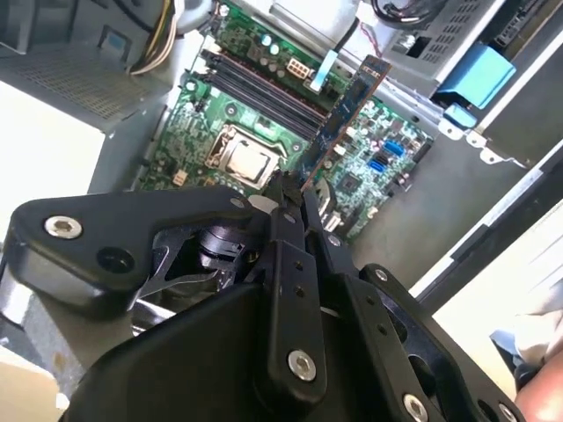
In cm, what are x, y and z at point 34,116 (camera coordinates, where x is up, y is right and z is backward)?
(5.5, -14.5, -20.3)

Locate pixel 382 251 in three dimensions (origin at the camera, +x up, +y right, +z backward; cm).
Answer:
(-4.3, 10.6, -36.1)

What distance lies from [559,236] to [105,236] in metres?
0.545

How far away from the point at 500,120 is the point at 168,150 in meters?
0.295

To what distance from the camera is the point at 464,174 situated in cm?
29.9

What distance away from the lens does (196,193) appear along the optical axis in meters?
0.103

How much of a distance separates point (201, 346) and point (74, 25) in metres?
0.360

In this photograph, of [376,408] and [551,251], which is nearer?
[376,408]

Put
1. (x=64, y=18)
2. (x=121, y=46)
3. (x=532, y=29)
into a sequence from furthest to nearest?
(x=121, y=46) > (x=64, y=18) > (x=532, y=29)

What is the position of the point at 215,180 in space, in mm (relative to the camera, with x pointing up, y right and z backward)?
(32, -70, -373)

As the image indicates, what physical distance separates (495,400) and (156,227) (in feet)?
0.295

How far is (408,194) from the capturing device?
36.2cm

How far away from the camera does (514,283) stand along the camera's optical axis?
0.496 meters

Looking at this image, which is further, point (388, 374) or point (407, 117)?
point (407, 117)

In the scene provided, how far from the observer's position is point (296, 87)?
32.8cm

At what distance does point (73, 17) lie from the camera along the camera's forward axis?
0.308 m

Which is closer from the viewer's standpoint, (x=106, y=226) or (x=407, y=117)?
(x=106, y=226)

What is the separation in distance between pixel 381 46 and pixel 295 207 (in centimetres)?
26.3

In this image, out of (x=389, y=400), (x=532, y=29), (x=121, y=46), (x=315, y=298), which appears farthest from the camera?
(x=121, y=46)

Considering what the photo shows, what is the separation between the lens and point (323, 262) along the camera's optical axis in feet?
0.378

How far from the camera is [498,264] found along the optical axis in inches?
9.25

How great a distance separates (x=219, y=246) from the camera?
4.20 inches

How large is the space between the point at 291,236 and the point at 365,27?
0.925 ft
